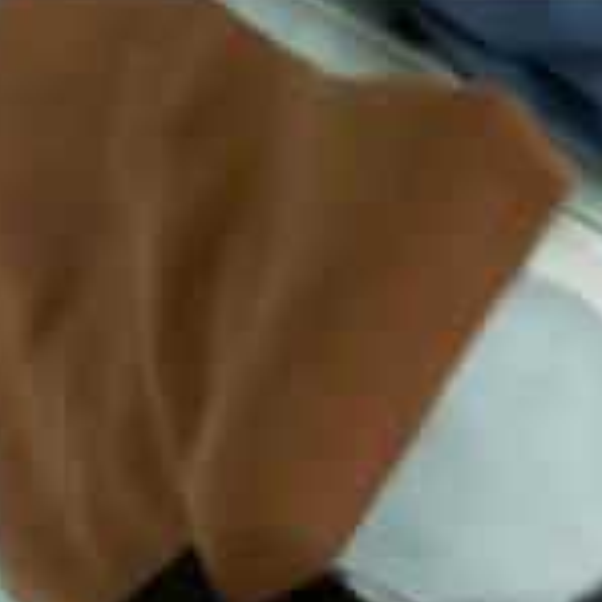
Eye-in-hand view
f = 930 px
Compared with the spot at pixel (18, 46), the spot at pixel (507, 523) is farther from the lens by 6 cm.
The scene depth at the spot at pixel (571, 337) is 44 cm.
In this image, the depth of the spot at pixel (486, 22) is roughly 39 cm.
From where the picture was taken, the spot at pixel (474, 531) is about 45 cm away.
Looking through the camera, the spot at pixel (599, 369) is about 44 cm away.
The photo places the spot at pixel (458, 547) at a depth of 45 cm.
